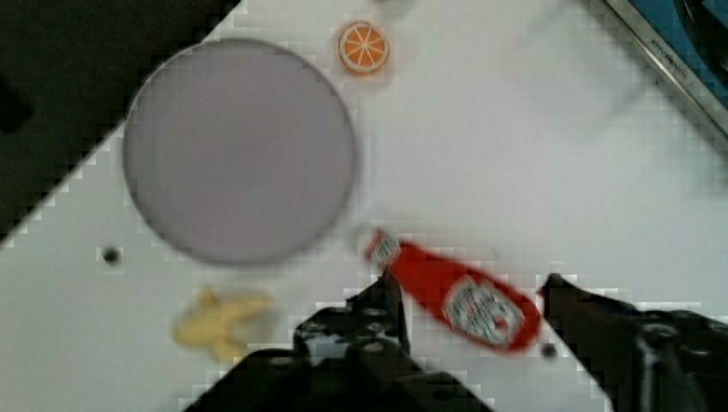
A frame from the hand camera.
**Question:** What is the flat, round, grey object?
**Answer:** A plate

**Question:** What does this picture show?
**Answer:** A black robot gripper reaches over a white surface holding a red bottle, a round grey plate, a small yellow object and a small orange-slice item.

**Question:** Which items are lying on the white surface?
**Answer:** Plate, red bottle, orange slice, small yellow toy-like object

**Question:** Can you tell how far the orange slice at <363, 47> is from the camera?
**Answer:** 22.4 inches

